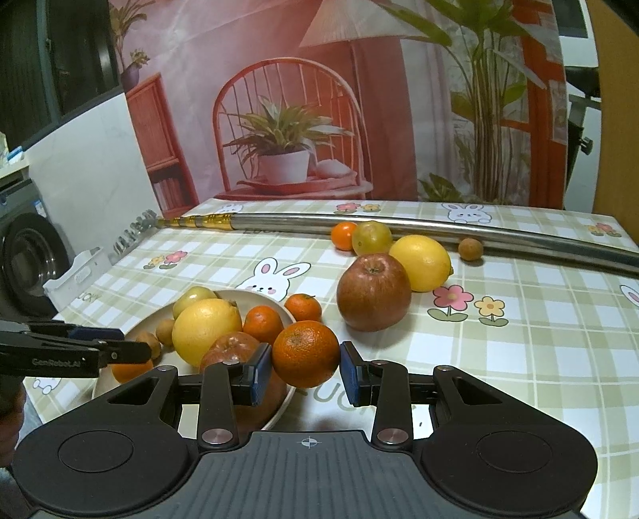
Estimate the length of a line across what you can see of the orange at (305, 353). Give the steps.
Physical size ≈ 2.9 cm
Opposite edges: (278, 375), (333, 333)
Apparent size = √((333 - 278)² + (375 - 333)²) = 69 px
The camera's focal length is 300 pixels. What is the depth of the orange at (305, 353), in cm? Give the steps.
Depth = focal length · physical size / apparent size = 300 · 2.9 / 69 = 12.6 cm
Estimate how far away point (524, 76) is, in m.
0.407
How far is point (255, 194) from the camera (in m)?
0.824
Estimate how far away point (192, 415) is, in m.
0.188
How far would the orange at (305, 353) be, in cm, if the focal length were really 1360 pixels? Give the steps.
Depth = focal length · physical size / apparent size = 1360 · 2.9 / 69 = 57.2 cm
